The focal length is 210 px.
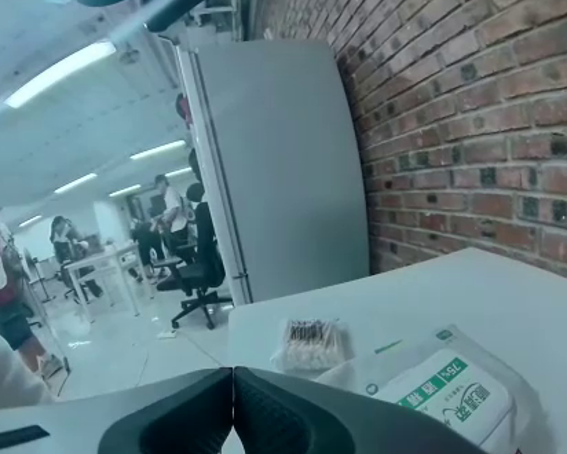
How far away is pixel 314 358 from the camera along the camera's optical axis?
7.21 inches

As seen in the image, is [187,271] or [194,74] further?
[187,271]

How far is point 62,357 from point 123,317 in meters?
0.81

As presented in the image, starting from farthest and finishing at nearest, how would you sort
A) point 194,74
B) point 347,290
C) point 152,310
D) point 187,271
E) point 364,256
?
point 152,310 > point 187,271 > point 364,256 > point 194,74 > point 347,290

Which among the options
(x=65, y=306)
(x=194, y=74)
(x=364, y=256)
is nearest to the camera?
(x=194, y=74)

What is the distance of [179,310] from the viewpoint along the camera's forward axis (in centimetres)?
182.6

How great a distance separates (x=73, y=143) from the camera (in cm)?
215.9

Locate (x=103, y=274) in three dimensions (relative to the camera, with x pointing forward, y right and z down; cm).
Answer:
(193.1, -222.1, 52.6)

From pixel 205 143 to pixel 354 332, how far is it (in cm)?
64.6

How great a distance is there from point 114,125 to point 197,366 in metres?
3.44

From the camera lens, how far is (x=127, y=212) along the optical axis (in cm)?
270.5

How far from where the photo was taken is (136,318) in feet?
5.59

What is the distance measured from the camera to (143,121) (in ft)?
8.51

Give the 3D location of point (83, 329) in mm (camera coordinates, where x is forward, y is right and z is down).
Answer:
(1487, -2267, 1113)

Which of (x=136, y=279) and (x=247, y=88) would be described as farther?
(x=136, y=279)

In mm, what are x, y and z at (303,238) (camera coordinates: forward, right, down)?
(733, 70, 40)

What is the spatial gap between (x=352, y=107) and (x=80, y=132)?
3.69 m

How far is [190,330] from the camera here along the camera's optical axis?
57.34 inches

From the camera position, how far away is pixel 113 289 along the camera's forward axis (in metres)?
2.21

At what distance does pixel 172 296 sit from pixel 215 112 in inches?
89.46

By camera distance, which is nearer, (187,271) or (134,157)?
(187,271)

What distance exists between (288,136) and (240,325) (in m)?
0.61

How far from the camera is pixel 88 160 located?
2334 mm
